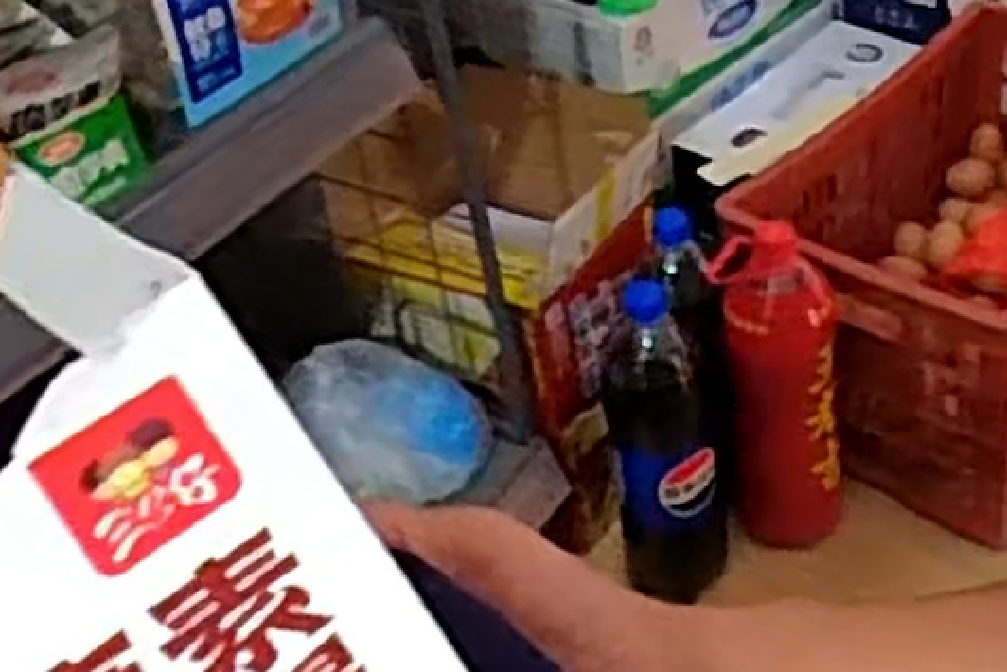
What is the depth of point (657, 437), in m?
1.08
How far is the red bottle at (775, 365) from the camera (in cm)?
116.8
